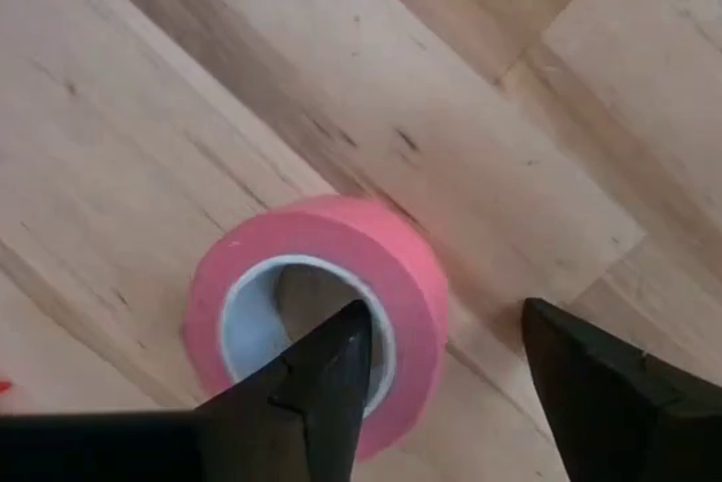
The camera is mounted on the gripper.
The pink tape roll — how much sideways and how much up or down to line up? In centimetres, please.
Left: 2.6 centimetres; up: 2.6 centimetres
